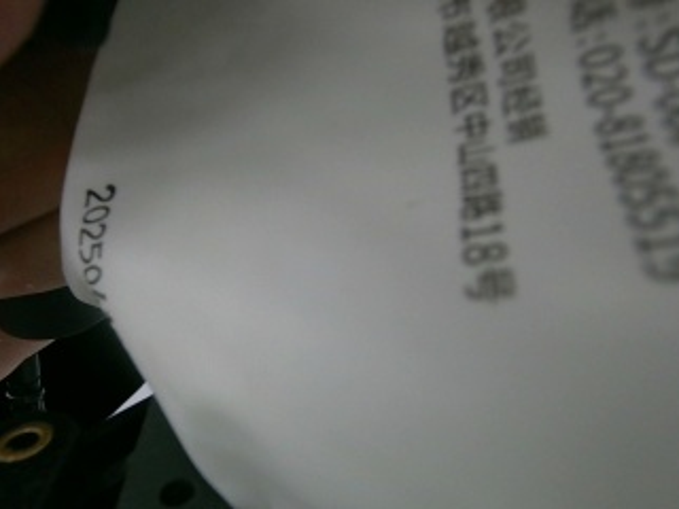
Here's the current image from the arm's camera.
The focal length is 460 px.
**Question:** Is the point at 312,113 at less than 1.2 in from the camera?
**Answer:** no

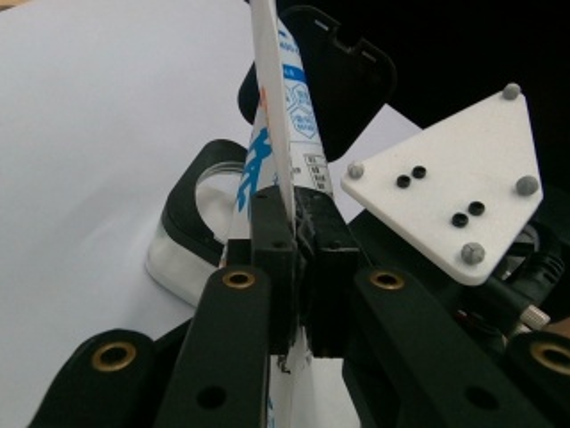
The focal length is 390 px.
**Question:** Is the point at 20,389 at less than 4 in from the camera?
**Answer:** no

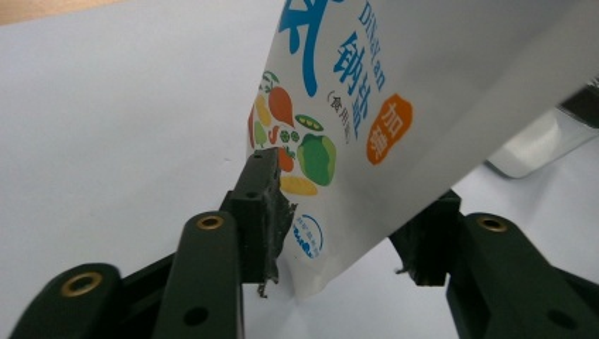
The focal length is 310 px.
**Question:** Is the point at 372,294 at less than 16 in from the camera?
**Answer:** yes

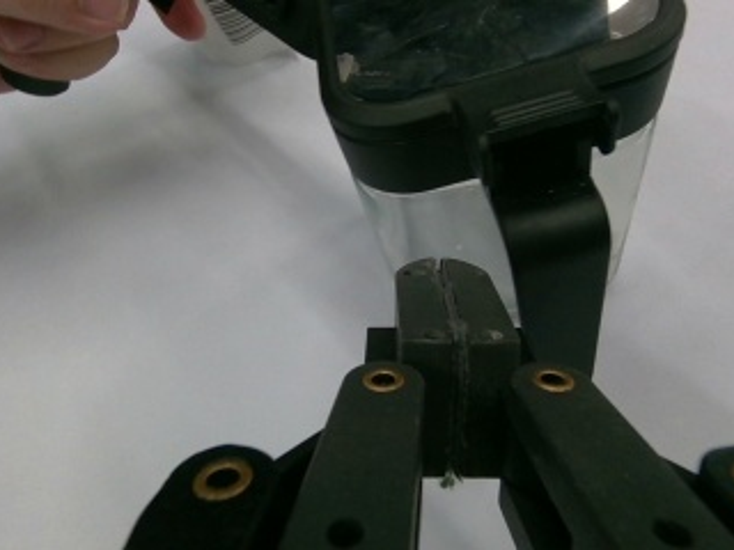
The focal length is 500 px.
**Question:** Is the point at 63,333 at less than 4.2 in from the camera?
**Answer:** no

